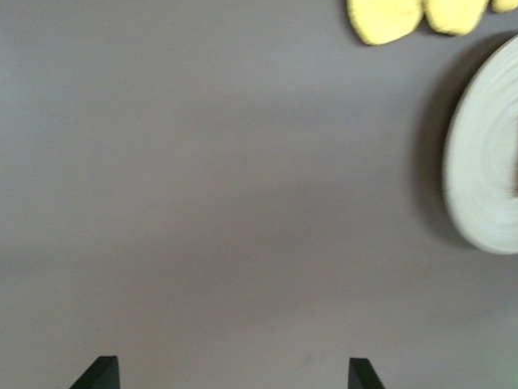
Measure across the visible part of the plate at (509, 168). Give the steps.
True size ≈ 29.3 cm
Edges: (509, 41), (509, 253)
Size in pixels = 253 − 41 = 212 px
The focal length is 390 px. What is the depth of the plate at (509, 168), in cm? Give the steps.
Depth = focal length × true size ÷ size in pixels = 390 × 29.3 ÷ 212 = 53.9 cm
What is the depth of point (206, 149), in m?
0.429
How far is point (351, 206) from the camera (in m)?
0.506
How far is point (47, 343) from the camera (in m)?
0.443
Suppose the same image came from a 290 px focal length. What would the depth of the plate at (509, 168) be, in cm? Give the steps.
Depth = focal length × true size ÷ size in pixels = 290 × 29.3 ÷ 212 = 40.1 cm
